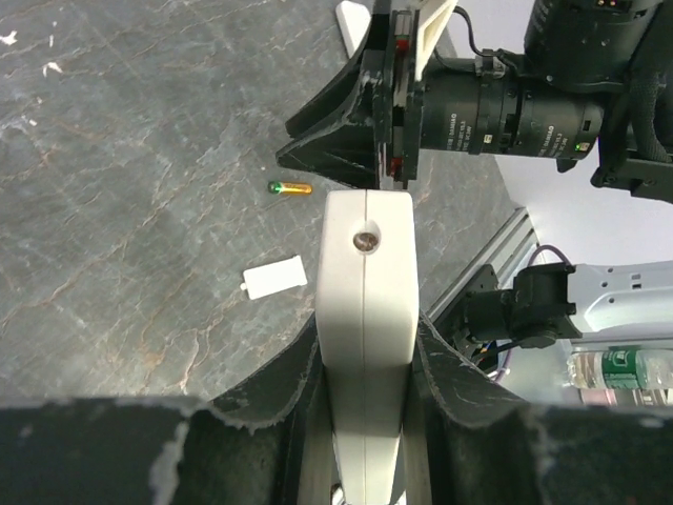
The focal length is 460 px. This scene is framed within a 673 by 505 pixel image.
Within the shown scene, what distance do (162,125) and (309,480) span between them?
318 mm

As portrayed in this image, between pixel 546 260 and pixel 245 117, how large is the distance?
2.081 ft

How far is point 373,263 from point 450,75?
7.99 inches

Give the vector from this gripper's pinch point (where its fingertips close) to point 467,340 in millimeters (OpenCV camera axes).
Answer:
(156, 92, 415)

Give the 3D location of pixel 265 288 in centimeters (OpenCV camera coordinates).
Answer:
(-5.8, 3.0, 38.2)

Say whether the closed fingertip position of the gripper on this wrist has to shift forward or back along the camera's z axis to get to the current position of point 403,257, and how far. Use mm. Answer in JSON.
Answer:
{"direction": "back", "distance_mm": 54}

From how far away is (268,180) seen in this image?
16.01 inches

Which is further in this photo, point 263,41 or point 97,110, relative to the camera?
point 263,41

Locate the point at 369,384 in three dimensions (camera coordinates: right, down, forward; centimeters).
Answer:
(0.8, 3.1, 10.7)

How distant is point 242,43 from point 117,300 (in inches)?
9.80

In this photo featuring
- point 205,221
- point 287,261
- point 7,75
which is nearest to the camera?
point 7,75

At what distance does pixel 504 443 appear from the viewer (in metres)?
0.04

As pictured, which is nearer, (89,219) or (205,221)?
(89,219)

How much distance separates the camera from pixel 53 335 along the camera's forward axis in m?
0.28

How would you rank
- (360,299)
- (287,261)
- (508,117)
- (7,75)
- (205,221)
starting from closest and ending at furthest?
(360,299) → (508,117) → (7,75) → (205,221) → (287,261)

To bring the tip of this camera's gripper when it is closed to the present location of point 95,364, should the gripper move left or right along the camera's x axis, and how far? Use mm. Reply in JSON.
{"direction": "left", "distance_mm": 158}

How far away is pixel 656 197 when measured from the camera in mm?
252

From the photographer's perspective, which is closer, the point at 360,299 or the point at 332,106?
the point at 360,299

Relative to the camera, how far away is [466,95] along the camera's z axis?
0.26 m

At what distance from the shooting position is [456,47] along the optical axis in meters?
0.71

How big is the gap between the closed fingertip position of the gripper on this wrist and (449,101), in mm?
162

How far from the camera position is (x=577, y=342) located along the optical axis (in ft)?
2.65

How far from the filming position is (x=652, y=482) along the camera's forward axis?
0.03 m

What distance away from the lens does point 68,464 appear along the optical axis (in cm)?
3.3

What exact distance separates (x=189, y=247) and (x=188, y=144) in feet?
0.27

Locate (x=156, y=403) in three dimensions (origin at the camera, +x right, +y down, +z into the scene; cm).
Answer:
(-1.4, 1.2, 3.7)

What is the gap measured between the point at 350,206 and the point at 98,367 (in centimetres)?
25.4
